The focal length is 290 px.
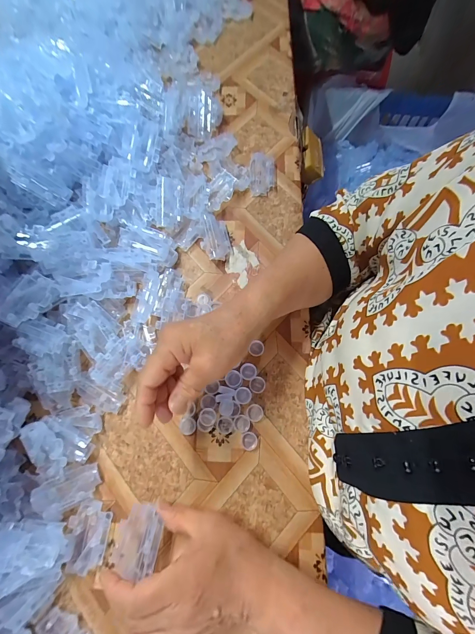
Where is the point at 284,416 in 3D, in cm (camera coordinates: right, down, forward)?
(5.9, 12.2, 35.5)

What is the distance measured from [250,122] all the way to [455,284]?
0.424m

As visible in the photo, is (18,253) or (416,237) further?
(18,253)

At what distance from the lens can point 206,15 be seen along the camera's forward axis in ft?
1.770

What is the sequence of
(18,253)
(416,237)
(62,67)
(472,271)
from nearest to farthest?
(472,271)
(416,237)
(18,253)
(62,67)

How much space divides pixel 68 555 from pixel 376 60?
1190mm

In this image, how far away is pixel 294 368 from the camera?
369mm

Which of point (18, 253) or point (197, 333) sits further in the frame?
point (18, 253)

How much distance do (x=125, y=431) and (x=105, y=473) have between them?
0.051 meters

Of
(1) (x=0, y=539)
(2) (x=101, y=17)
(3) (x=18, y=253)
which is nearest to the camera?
(1) (x=0, y=539)

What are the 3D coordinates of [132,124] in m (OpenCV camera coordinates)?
(-0.148, -0.272, 0.405)

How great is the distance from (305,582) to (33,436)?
12.47 inches

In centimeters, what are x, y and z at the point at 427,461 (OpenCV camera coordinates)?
(12.3, 9.4, 18.7)

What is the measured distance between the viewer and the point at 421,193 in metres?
0.247

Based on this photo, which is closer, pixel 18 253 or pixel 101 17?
pixel 18 253

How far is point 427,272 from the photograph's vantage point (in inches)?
7.99

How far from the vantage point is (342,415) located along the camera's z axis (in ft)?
0.830

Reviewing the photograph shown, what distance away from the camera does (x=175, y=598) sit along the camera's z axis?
23.8 cm

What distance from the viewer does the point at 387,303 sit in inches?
8.87

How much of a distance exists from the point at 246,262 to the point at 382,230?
0.598ft

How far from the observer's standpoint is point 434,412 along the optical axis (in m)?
0.188

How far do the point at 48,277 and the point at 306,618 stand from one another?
0.450 metres

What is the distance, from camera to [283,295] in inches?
11.73
